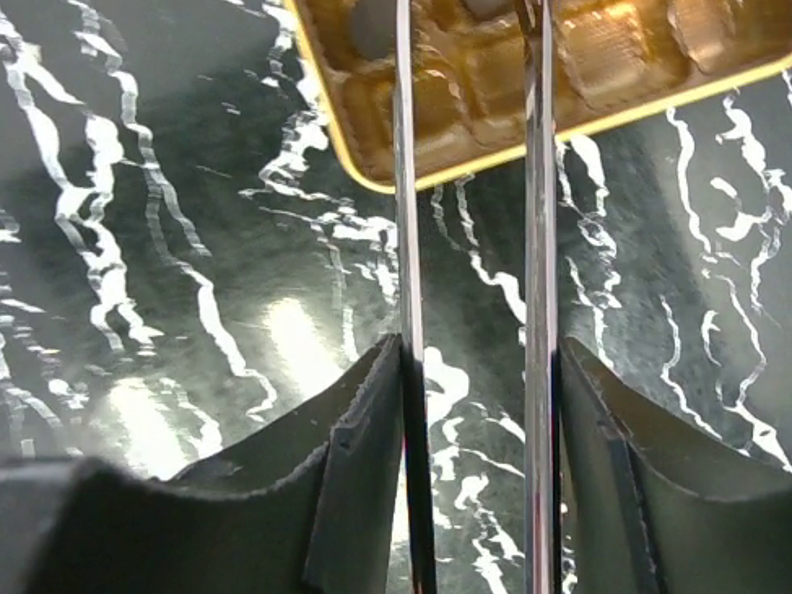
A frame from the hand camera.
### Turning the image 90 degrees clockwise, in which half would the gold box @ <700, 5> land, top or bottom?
Bottom.

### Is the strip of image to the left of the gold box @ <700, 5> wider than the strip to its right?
Yes.

